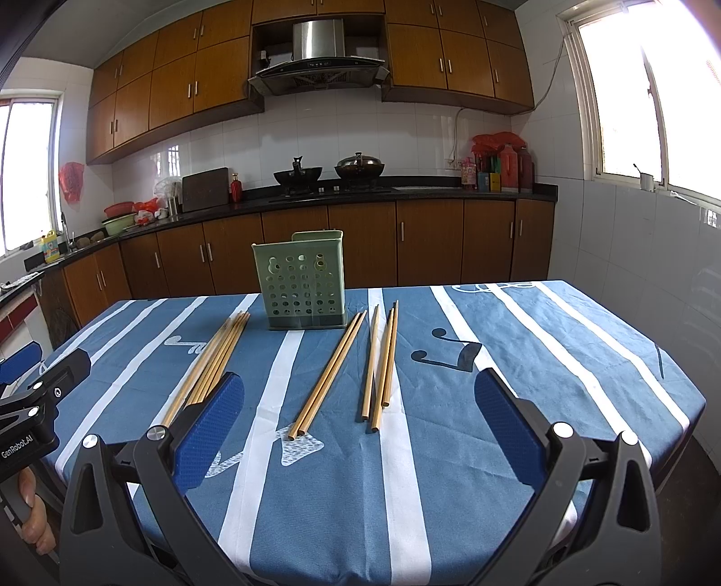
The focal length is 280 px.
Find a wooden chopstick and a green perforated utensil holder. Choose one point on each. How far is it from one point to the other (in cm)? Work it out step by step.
Wooden chopstick: at (316, 389), depth ≈ 30.0 cm
Green perforated utensil holder: at (301, 271), depth ≈ 39.8 cm
Difference in the image plane ≈ 14.5 cm
Depth difference = 39.8 - 30.0 = 9.8 cm
Total distance = sqrt(difference in the image plane^2 + depth difference^2) = sqrt(14.5^2 + 9.8^2) = 17.5 cm
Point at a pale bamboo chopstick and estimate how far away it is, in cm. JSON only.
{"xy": [359, 322], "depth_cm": 44.1}
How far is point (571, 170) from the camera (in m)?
1.291
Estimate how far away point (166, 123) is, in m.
1.306
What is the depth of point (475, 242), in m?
1.601
